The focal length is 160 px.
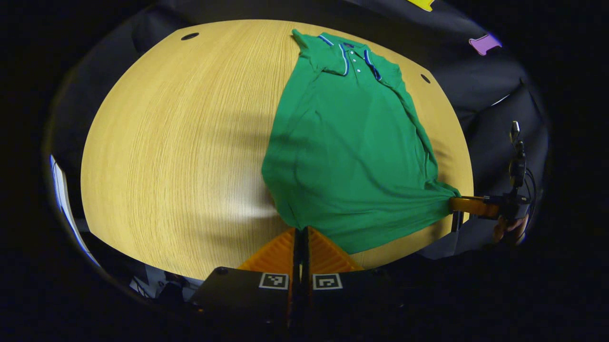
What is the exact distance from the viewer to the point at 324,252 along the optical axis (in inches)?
3.87

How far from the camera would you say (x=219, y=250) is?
185mm

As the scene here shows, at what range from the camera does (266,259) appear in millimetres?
87

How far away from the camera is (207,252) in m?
0.180

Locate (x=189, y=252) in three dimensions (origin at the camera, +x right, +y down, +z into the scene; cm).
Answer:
(-19.6, 15.6, 17.0)

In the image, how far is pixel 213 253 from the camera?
18.2cm

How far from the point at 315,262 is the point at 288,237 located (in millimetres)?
42

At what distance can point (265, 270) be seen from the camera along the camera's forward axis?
0.243 ft

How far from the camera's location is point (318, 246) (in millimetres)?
109

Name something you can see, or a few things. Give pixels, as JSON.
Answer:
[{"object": "green short-sleeved polo shirt", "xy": [347, 151]}, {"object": "round light wooden table", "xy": [181, 142]}]

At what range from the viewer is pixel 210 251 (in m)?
0.181

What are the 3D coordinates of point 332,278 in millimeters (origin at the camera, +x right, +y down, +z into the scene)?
(16, 64, 63)
